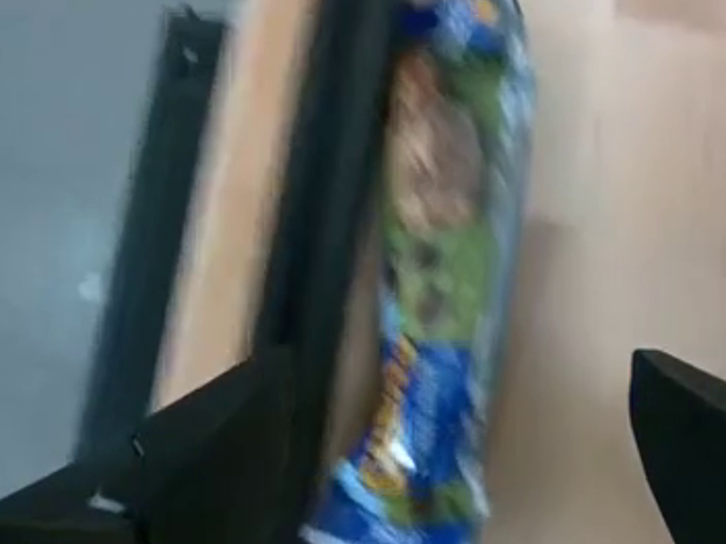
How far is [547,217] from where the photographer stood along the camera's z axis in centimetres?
16.1

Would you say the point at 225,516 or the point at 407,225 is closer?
the point at 225,516

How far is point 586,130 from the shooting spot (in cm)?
16.2

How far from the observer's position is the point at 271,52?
0.162 metres

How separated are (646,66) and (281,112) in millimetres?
91

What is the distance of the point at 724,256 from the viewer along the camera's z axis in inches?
6.12

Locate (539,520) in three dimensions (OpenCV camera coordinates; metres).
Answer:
(0.041, 0.058, 0.154)

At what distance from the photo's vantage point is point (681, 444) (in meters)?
0.087

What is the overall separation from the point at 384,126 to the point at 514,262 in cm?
4.5

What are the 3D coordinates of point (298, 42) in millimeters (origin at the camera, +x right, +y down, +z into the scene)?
(-15, -55, 159)

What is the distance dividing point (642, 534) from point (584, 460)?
0.021m

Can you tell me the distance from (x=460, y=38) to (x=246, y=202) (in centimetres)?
6.2

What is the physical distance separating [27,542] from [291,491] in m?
0.110

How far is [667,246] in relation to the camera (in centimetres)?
15.7

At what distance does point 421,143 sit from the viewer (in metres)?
0.144

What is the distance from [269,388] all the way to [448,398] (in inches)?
2.04

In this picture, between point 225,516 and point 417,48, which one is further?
point 417,48

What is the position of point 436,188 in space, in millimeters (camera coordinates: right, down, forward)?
(16, -18, 141)

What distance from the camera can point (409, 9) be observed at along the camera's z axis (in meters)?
0.160

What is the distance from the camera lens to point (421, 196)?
14.2 centimetres
